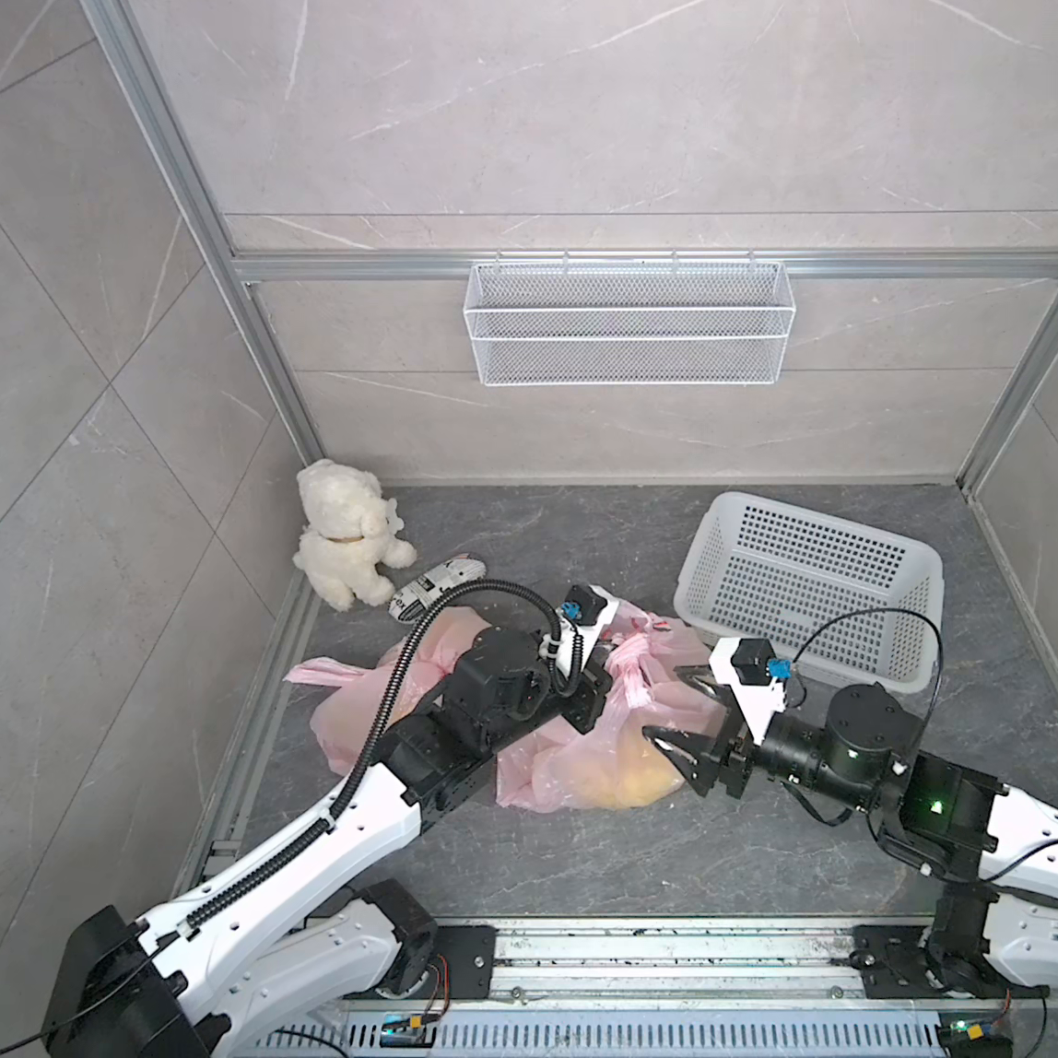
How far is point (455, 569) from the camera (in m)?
1.065
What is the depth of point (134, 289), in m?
0.788
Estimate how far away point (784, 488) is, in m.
1.222
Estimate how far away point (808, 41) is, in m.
0.749
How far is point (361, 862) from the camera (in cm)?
50.3
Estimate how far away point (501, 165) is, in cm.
84.6
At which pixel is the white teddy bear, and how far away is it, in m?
(347, 546), 0.997 m
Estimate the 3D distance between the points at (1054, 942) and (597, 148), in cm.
96.2
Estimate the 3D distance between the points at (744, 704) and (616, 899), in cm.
38.3
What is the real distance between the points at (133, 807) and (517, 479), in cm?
74.3
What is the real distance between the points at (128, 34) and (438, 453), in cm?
66.5
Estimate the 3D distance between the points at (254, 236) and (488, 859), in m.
0.883
